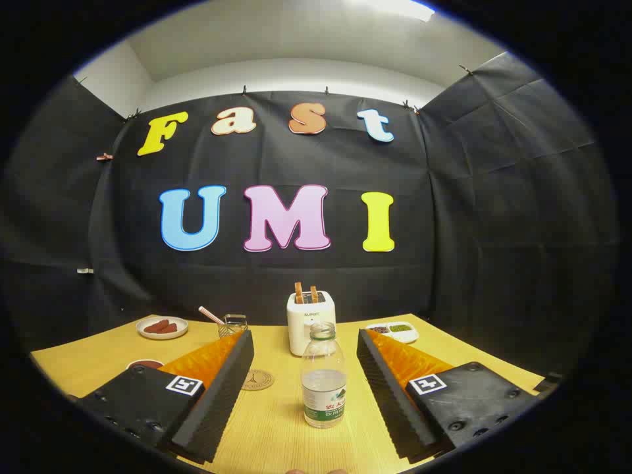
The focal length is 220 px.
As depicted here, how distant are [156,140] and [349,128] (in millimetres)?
1060

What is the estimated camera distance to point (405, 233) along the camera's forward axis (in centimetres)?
93.3

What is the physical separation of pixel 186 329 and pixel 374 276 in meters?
0.768

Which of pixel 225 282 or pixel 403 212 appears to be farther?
pixel 403 212

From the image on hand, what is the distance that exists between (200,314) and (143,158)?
3.193 ft

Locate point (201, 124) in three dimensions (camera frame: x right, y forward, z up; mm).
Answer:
(-591, 874, 689)

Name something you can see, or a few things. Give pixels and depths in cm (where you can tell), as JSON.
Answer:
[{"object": "round brown coaster", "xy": [256, 379], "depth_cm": 34.6}, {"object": "wooden table", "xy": [79, 368]}, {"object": "white toaster", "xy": [310, 321]}, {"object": "small dark-filled dish", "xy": [145, 363]}, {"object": "white dish", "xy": [395, 330], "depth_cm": 55.6}, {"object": "clear plastic bottle", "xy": [323, 378]}]

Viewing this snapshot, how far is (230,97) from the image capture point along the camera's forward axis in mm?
915

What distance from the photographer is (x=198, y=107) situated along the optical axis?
0.888 m

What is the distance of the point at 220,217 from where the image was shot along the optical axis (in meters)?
0.828

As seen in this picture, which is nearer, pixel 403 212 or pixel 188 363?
pixel 188 363

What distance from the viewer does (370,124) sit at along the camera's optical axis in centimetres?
99.6

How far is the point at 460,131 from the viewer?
31.62 inches

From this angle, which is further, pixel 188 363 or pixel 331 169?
pixel 331 169

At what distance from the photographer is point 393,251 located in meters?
0.912

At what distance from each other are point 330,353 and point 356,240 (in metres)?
0.693

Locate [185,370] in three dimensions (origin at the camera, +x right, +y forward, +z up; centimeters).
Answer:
(-6.4, 7.2, -7.5)

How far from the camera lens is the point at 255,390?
0.310 metres
